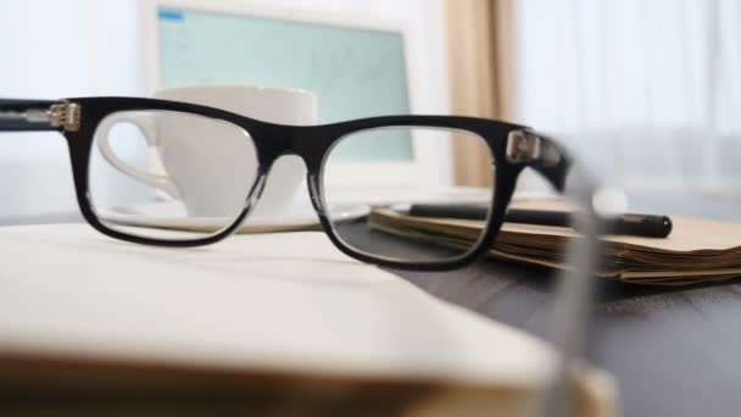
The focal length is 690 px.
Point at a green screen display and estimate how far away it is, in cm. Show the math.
Position in the image: (295, 65)
Opposite edges: (159, 28), (407, 99)
Size in pixels = √((407 − 159)² + (99 − 28)²) = 258 px
Actual size ≈ 27.9 cm
Distance = focal length × actual size / size in pixels = 690 × 27.9 / 258 = 74.6 cm
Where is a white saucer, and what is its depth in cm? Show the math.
Position in the image: (217, 223)
Opposite edges: (100, 216), (366, 213)
Size in pixels = √((366 − 100)² + (216 − 213)²) = 266 px
Actual size ≈ 13.3 cm
Distance = focal length × actual size / size in pixels = 690 × 13.3 / 266 = 34.5 cm
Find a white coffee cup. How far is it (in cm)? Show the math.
Position in the image: (221, 151)
Opposite edges: (101, 154), (316, 120)
Size in pixels = √((316 − 101)² + (154 − 120)²) = 218 px
Actual size ≈ 12.2 cm
Distance = focal length × actual size / size in pixels = 690 × 12.2 / 218 = 38.6 cm
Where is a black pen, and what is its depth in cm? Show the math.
Position in the image: (547, 218)
Opposite edges: (408, 209), (669, 228)
Size in pixels = √((669 − 408)² + (228 − 209)²) = 262 px
Actual size ≈ 11.6 cm
Distance = focal length × actual size / size in pixels = 690 × 11.6 / 262 = 30.5 cm
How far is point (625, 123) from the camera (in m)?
0.93
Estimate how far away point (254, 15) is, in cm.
72.2
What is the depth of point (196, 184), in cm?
39.5
